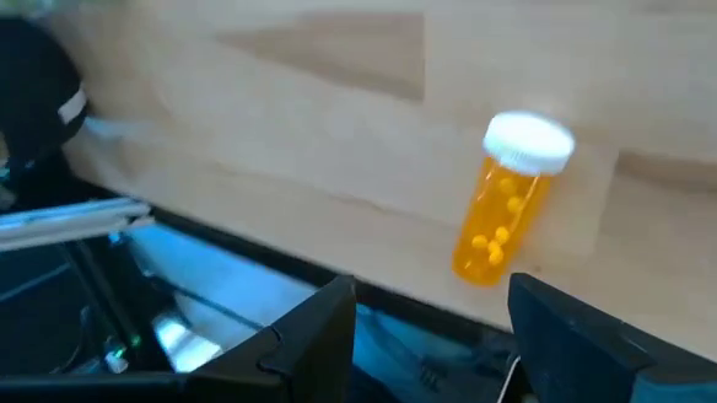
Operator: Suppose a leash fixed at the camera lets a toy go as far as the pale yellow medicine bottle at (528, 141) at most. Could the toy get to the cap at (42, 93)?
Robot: No.
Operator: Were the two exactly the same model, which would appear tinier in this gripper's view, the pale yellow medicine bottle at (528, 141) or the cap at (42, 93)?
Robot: The cap.
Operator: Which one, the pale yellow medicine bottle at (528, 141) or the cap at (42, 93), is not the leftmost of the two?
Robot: The pale yellow medicine bottle.
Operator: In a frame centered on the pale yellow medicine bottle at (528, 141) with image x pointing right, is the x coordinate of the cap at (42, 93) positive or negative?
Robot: Negative.
